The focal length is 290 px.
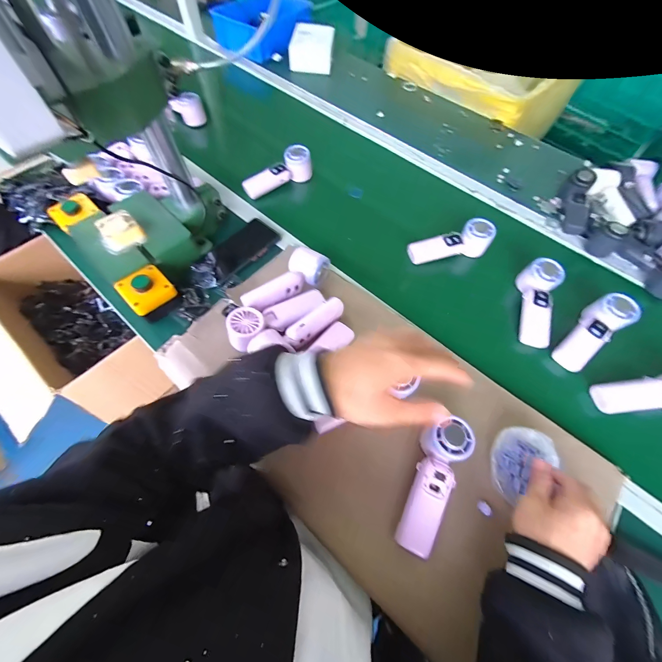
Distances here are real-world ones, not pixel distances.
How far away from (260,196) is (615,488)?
2.621 ft

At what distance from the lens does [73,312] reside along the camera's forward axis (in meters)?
0.80

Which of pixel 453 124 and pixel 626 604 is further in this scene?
pixel 453 124

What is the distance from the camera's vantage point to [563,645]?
0.25 meters

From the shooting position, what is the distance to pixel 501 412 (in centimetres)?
43.2

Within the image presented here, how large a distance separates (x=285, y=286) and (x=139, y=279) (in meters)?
0.23

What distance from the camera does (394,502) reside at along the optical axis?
1.281 ft

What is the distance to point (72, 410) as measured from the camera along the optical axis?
0.64 metres

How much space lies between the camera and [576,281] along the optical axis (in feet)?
2.09

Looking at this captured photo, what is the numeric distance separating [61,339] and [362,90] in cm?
109.1

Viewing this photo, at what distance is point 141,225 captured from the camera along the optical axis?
1.669ft

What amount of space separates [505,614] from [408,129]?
0.97 m

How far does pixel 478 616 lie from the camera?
305mm

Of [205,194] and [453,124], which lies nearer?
[205,194]

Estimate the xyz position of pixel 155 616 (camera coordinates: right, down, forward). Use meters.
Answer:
(-0.101, 0.164, 0.164)

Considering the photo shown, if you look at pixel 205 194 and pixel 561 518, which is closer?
pixel 561 518

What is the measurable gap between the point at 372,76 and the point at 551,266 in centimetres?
82.2

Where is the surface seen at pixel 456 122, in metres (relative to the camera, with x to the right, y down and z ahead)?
(0.353, -0.588, 0.806)

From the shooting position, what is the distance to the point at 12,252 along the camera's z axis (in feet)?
2.44

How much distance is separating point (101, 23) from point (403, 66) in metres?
0.88

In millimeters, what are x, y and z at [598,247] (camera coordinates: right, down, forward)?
(559, -174, 596)

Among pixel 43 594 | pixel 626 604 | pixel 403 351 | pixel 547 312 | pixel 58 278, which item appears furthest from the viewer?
pixel 58 278

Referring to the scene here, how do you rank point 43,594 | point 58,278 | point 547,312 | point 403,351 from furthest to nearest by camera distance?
point 58,278 > point 547,312 > point 403,351 > point 43,594
